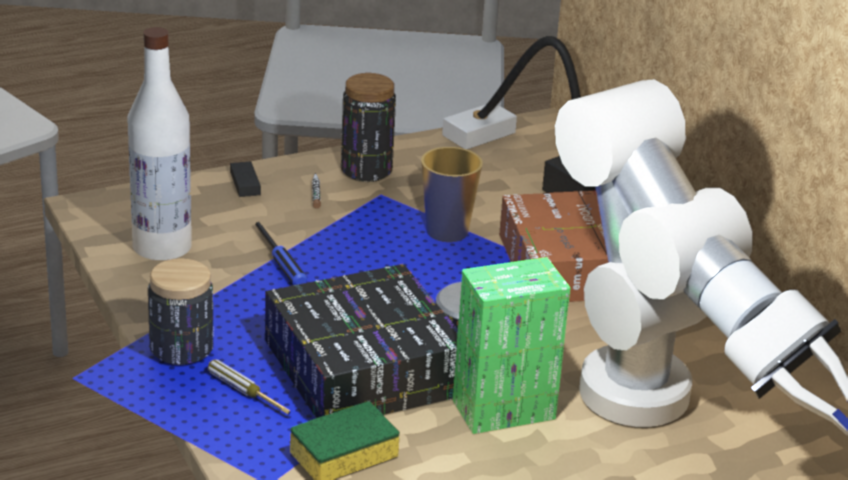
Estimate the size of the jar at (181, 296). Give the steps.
Real size ≈ 12.2 cm
Edge pixels: (181, 259), (181, 364)
Size in the image = 364 − 259 = 105 px
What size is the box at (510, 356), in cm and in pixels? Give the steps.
Real size ≈ 19.1 cm
Edge pixels: (505, 427), (517, 262)
Size in the image = √((517 − 505)² + (427 − 262)²) = 165 px
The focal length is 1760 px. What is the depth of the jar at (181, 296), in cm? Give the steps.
Distance from the camera = focal length × real size ÷ size in the image = 1760 × 12.2 ÷ 105 = 204.5 cm
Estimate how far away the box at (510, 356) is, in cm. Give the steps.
Distance from the camera = focal length × real size ÷ size in the image = 1760 × 19.1 ÷ 165 = 203.7 cm
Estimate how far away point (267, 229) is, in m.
2.33
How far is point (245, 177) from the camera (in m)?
2.42
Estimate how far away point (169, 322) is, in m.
2.02
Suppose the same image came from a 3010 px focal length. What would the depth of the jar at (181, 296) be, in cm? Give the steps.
Distance from the camera = focal length × real size ÷ size in the image = 3010 × 12.2 ÷ 105 = 349.7 cm
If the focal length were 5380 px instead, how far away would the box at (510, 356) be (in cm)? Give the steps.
Distance from the camera = focal length × real size ÷ size in the image = 5380 × 19.1 ÷ 165 = 622.8 cm
